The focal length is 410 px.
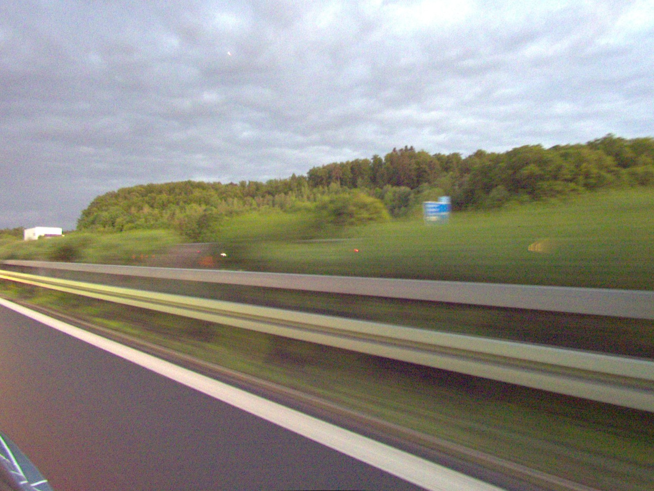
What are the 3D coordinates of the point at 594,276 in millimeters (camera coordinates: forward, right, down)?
(3045, 2004, 224)

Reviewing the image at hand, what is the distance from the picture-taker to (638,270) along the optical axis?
9.56 ft

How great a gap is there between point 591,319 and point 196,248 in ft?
28.9

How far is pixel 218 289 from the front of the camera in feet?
27.6

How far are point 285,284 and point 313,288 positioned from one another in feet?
1.56

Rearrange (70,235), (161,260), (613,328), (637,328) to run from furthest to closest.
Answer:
(70,235), (161,260), (613,328), (637,328)

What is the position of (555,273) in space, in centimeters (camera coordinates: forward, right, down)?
(321, 181, 21)

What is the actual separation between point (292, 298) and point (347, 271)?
4054 millimetres

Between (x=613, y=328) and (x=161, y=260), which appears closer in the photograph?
(x=613, y=328)

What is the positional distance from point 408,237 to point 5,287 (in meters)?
20.5

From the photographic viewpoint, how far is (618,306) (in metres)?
2.81

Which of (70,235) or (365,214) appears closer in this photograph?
(70,235)

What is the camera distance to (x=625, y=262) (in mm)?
2994

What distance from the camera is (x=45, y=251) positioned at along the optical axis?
52.2ft

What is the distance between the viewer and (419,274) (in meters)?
4.09

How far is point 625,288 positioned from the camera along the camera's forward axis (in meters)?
2.88

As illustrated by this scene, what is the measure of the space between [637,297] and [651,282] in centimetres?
15

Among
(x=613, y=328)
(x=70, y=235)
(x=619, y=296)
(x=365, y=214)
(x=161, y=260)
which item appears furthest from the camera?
(x=365, y=214)

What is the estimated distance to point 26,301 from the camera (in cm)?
1324

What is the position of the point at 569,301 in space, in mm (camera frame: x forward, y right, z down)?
(2991, 1783, 398)

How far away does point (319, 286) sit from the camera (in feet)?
15.5

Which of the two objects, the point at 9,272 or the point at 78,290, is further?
the point at 9,272

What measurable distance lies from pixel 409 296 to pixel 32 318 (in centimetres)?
935
